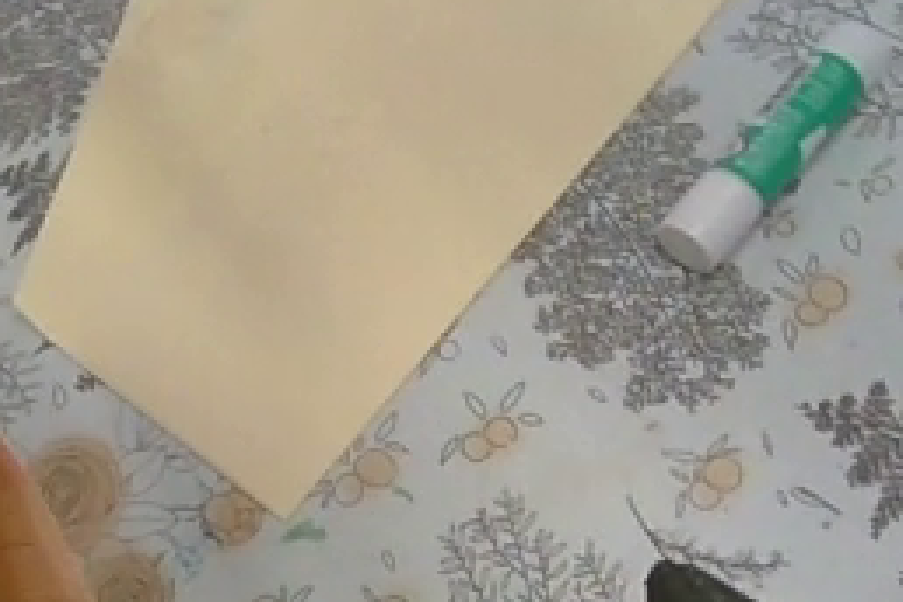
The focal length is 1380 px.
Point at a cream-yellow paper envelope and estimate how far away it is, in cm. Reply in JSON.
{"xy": [355, 96], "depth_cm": 45.3}
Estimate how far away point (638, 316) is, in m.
0.39
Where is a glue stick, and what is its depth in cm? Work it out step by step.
Position in the image: (729, 201)
Opposite edges: (676, 262), (877, 33)
Size in pixels = sqrt((877 - 676)^2 + (262 - 33)^2) = 305 px
Actual size ≈ 8.8 cm
Depth = focal length * actual size / size in pixels = 1380 * 8.8 / 305 = 39.8 cm
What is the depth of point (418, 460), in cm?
39.0
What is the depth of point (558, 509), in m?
0.37
